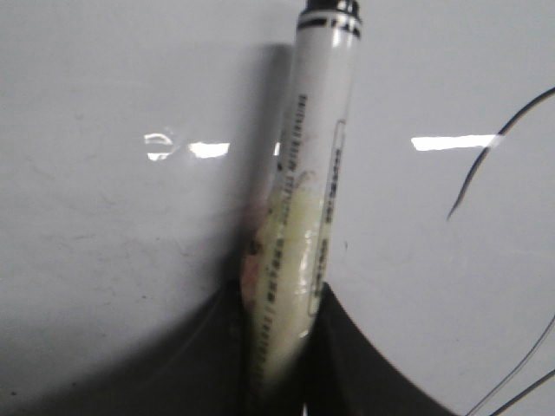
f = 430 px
Can you measure the marker near 313,174 to the point at 236,180 (inches)? Number only.
1.1
How much greater is the camera distance to the point at 236,180 than to the point at 215,386 (inches)? Number only.
1.7
How much distance separates the camera from the marker near 313,174 (inches)? Number only.
3.5
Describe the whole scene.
A slim white cylinder with black printing and a black band near its top stands out against a pale grey surface. Its lower part has yellowish and pinkish tints, and dark shapes surround its bottom end. There are bright reflections on the surface and thin, dark, curved strands on the right.
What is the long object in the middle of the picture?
A white marker-like tube
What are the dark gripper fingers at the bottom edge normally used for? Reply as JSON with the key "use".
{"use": "gripping and holding objects"}
Please tell me the depth of the point at 291,270 as seen from the camera. Answer in inches. Number only.
3.5
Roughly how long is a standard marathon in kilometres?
About 42.2 kilometres
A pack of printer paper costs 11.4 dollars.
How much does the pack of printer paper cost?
The pack of printer paper costs 11.4 dollars.
